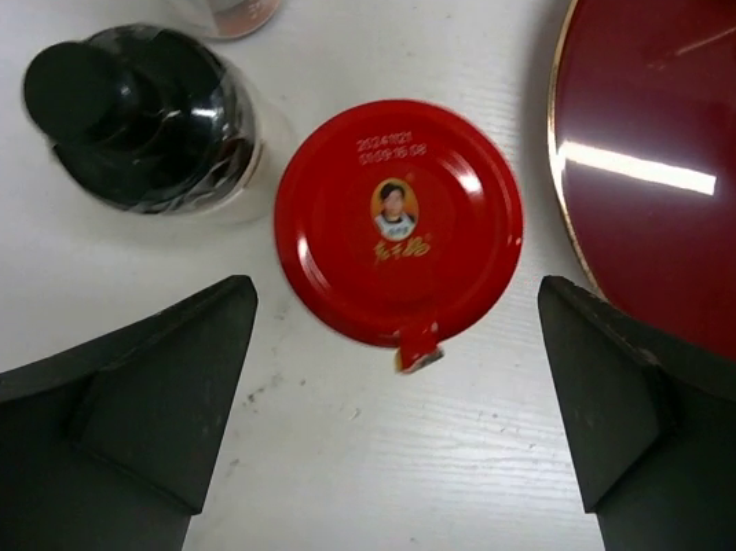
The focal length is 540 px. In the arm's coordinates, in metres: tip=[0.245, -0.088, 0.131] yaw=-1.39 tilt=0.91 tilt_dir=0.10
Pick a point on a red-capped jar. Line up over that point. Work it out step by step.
Red-capped jar: at (395, 219)
Spot straight below the gripper: (377, 268)
Offset right in the image ≈ -0.001 m
Offset up in the image ≈ 0.019 m
Image right, in the arm's axes = (cos(yaw), sin(yaw)) = (cos(-1.39), sin(-1.39)) = (0.180, -0.984)
Image up, in the arm's axes = (-sin(yaw), cos(yaw)) = (0.984, 0.180)
Move = offset right × image right + offset up × image up = -0.001 × (0.180, -0.984) + 0.019 × (0.984, 0.180) = (0.019, 0.004) m
New position = tip + move = (0.245, -0.088) + (0.019, 0.004) = (0.264, -0.084) m
Distance to move = √(0.019² + 0.004²) = 0.019 m
Lined up before moving (within 0.02 m)? 0.019 < 0.02, so yes
